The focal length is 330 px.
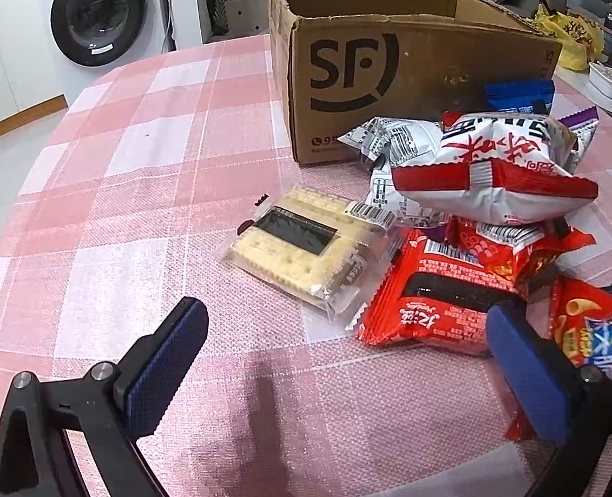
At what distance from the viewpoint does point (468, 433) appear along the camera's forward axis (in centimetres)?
14.1

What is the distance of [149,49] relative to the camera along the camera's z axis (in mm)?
1521

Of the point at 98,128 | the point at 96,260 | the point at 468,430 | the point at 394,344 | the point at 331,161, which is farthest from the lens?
the point at 98,128

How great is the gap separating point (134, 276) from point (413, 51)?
25.1 centimetres

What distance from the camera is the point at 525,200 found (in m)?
0.123

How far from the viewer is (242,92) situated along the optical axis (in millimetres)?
377

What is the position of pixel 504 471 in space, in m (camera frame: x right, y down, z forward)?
(0.097, 0.123, 0.123)

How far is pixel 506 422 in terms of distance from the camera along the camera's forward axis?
0.140 m

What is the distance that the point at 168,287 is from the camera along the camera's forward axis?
214 millimetres

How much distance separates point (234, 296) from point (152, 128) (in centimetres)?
24.6

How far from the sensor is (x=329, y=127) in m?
0.234

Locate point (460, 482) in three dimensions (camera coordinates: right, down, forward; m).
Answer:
(0.071, 0.123, 0.125)

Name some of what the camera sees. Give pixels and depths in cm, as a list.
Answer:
- cracker pack (307,244): 18.3 cm
- red-and-white puffed bag (491,167): 12.6 cm
- red wafer pack (431,308): 14.5 cm
- blue packet (518,95): 20.2 cm
- tabletop (150,211): 25.9 cm
- cardboard box (409,44): 18.3 cm

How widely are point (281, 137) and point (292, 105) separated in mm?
93

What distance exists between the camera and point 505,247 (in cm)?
14.5

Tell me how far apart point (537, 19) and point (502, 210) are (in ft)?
4.321

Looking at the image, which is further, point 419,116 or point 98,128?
point 98,128
